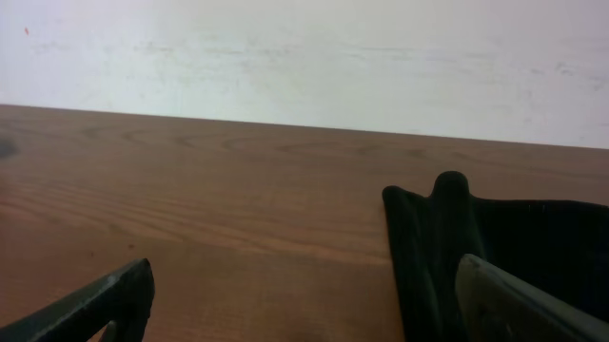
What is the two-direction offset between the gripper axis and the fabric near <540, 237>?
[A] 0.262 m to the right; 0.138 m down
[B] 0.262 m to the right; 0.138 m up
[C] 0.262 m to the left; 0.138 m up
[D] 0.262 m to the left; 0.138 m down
[A]
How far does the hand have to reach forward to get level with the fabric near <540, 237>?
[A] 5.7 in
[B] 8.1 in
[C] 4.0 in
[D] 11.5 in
[B]
